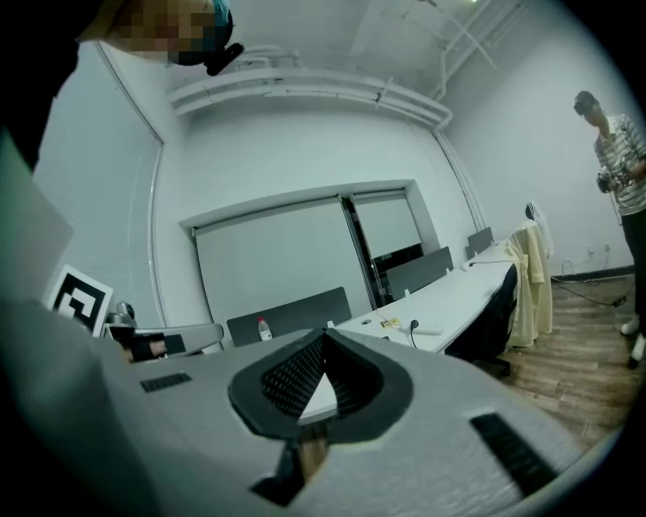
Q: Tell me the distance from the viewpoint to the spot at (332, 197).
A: 1.31 m
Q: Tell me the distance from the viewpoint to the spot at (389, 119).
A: 1.55 m
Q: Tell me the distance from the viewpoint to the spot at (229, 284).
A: 1.01 m
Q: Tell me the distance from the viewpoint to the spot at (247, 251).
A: 1.08 m
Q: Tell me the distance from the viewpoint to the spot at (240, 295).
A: 1.02 m
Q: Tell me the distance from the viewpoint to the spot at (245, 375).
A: 0.05 m
